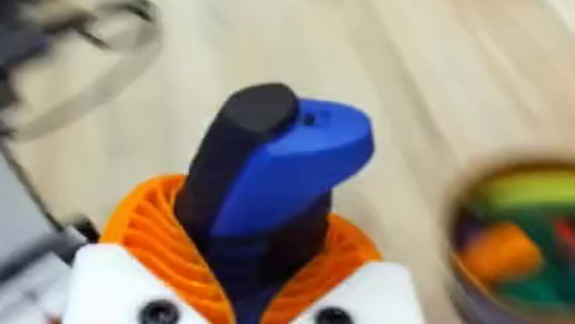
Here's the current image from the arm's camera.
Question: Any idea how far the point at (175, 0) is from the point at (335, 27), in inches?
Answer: It's about 9.5 in.

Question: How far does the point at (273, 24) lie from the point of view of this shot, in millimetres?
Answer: 753 mm from the camera.

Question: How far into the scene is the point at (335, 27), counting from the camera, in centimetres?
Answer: Depth: 73.7 cm.

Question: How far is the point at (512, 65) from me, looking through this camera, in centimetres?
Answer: That's 65.7 cm.

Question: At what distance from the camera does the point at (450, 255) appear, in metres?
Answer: It's roughly 0.422 m from the lens.

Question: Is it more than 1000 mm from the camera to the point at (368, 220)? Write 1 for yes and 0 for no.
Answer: 0

